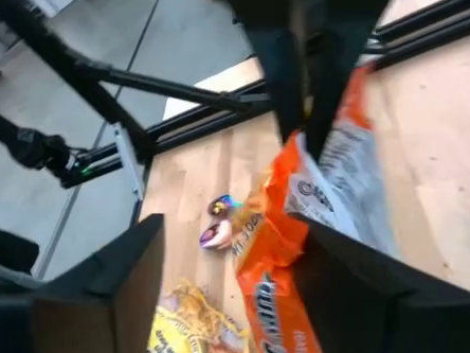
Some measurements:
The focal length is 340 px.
Sideways move to line up with the packet at (285, 239), please. I need it in cm. Just the number. Positive means right.
+1.7
